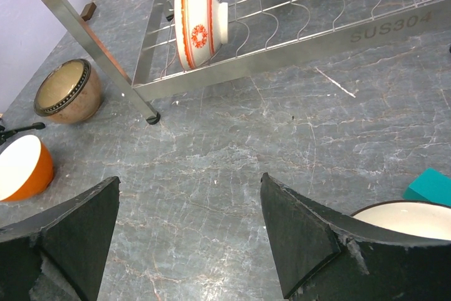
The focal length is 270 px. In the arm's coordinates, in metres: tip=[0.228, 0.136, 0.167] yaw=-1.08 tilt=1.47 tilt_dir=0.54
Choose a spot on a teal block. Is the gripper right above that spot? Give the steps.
Teal block: at (434, 188)
Where the gripper would land: (256, 246)
Error right in the image ≈ 0.151 m
Error up in the image ≈ 0.025 m
Image right, in the arm's axes = (cos(yaw), sin(yaw)) = (cos(-1.08), sin(-1.08)) = (0.471, -0.882)
Image up, in the arm's axes = (-sin(yaw), cos(yaw)) = (0.882, 0.471)
Move = error right · image right + error up · image up = 0.151 · (0.471, -0.882) + 0.025 · (0.882, 0.471) = (0.093, -0.121) m
New position = tip + move = (0.228, 0.136) + (0.093, -0.121) = (0.321, 0.015) m
Distance to move = √(0.093² + (-0.121)²) = 0.153 m
Lined up (within 0.02 m)? 0.153 ≥ 0.02, so no
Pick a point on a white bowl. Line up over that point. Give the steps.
White bowl: at (202, 15)
Where the gripper would land: (256, 246)
Error right in the image ≈ -0.005 m
Error up in the image ≈ 0.234 m
Image right, in the arm's axes = (cos(yaw), sin(yaw)) = (cos(-1.08), sin(-1.08)) = (0.471, -0.882)
Image up, in the arm's axes = (-sin(yaw), cos(yaw)) = (0.882, 0.471)
Move = error right · image right + error up · image up = -0.005 · (0.471, -0.882) + 0.234 · (0.882, 0.471) = (0.204, 0.115) m
New position = tip + move = (0.228, 0.136) + (0.204, 0.115) = (0.432, 0.251) m
Distance to move = √(0.204² + 0.115²) = 0.234 m
Lined up to begin with (within 0.02 m)? 0.234 ≥ 0.02, so no
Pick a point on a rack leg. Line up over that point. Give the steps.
Rack leg: at (81, 31)
Where the gripper would land: (256, 246)
Error right in the image ≈ -0.125 m
Error up in the image ≈ 0.202 m
Image right, in the arm's axes = (cos(yaw), sin(yaw)) = (cos(-1.08), sin(-1.08)) = (0.471, -0.882)
Image up, in the arm's axes = (-sin(yaw), cos(yaw)) = (0.882, 0.471)
Move = error right · image right + error up · image up = -0.125 · (0.471, -0.882) + 0.202 · (0.882, 0.471) = (0.119, 0.205) m
New position = tip + move = (0.228, 0.136) + (0.119, 0.205) = (0.347, 0.341) m
Distance to move = √(0.119² + 0.205²) = 0.237 m
Lined up to begin with (within 0.02 m)? 0.237 ≥ 0.02, so no
